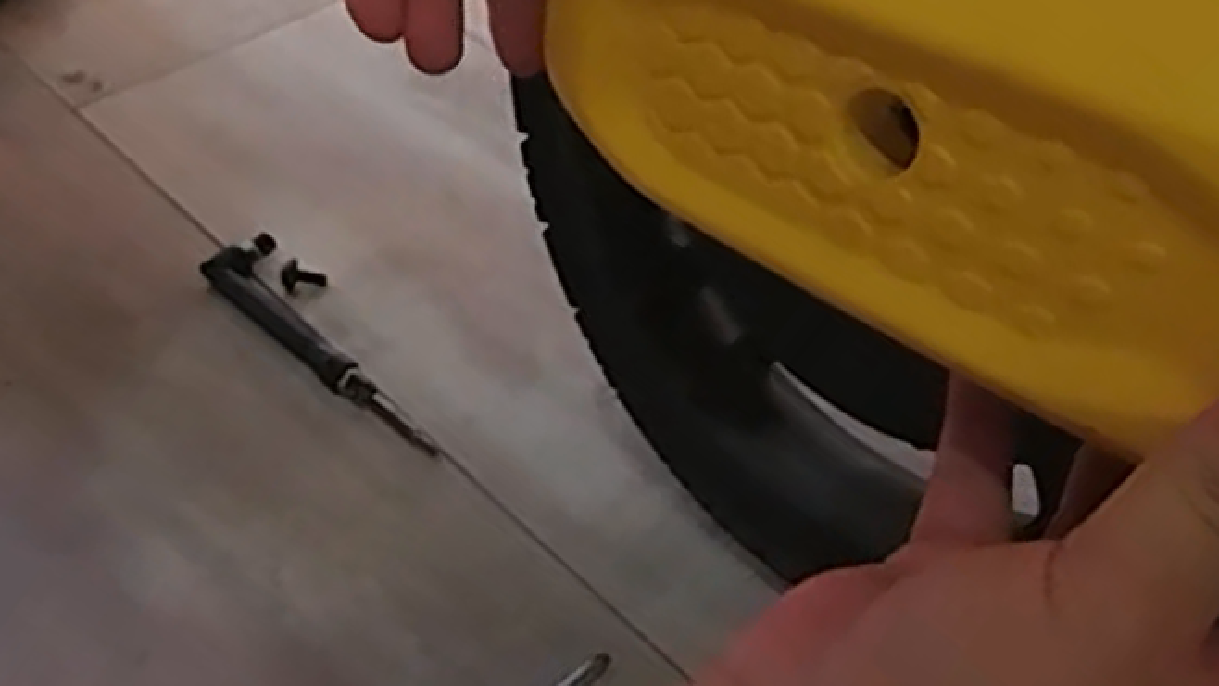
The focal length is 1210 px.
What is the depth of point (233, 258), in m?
0.535
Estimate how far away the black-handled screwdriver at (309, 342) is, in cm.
51.0
